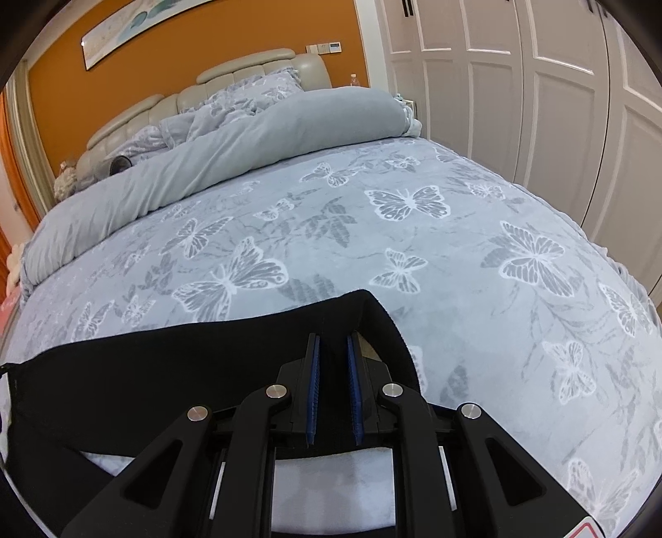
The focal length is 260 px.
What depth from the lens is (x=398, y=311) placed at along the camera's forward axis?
23.9cm

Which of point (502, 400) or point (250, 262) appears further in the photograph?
point (250, 262)

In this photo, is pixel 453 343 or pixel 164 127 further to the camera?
pixel 164 127

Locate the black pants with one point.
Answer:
(166, 373)

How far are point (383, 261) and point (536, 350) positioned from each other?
0.636 feet

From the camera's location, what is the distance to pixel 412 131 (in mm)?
603

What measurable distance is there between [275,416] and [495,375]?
18.8cm

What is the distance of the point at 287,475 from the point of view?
0.483ft

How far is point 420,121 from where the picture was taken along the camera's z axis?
4.745 feet

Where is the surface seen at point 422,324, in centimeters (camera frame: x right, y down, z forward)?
(8.2, 4.2, 22.3)

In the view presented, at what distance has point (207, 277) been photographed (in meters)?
0.327

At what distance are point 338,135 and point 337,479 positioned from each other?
2.208 feet

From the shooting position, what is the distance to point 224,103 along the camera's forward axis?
2.703 feet

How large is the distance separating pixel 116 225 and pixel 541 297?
0.991 m

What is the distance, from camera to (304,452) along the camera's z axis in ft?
0.498

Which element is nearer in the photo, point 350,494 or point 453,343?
point 350,494

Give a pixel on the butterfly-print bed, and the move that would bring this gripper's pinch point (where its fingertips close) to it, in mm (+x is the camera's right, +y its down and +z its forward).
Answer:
(455, 248), offset (146, -72, 155)

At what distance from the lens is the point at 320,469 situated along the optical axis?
14.9 centimetres

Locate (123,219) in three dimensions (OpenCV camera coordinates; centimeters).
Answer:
(-63.9, -17.9, 57.3)
